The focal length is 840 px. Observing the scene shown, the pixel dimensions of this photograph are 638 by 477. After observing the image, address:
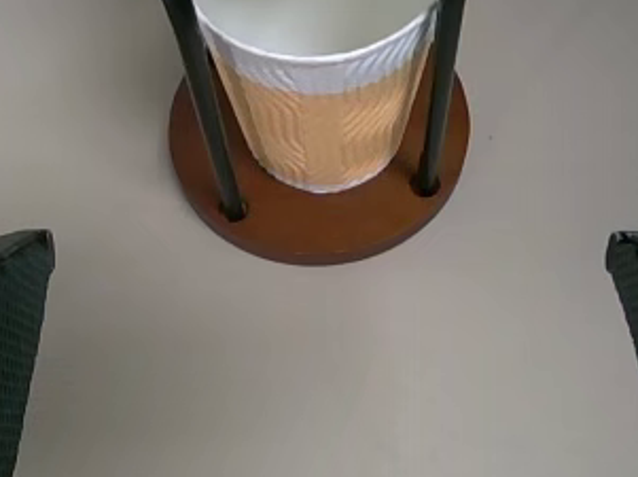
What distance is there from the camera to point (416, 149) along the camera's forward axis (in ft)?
0.94

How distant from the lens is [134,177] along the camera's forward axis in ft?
0.97

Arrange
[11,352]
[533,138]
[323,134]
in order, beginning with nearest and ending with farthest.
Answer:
1. [11,352]
2. [323,134]
3. [533,138]

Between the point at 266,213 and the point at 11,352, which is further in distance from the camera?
the point at 266,213

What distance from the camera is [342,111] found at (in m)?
0.23

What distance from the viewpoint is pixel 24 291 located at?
0.301 ft

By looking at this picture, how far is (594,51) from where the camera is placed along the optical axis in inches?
12.37

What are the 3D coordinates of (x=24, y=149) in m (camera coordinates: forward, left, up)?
(0.300, 0.109, 0.033)

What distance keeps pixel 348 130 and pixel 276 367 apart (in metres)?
0.08

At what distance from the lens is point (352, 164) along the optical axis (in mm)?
263

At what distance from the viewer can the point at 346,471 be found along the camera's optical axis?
25.7 centimetres

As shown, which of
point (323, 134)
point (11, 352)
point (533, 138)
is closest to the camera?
point (11, 352)

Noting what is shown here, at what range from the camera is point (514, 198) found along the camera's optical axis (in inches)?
11.44

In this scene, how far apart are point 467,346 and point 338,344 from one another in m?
0.04

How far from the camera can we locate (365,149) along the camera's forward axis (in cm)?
25.5

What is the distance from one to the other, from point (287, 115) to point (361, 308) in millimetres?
77

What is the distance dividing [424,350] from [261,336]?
0.170 feet

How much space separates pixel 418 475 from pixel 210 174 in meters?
0.12

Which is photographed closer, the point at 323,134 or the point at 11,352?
the point at 11,352

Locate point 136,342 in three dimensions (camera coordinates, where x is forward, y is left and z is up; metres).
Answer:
(0.272, 0.060, -0.034)

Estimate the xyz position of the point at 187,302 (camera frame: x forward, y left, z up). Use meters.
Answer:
(0.277, 0.044, -0.021)

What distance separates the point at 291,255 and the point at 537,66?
11.8 cm
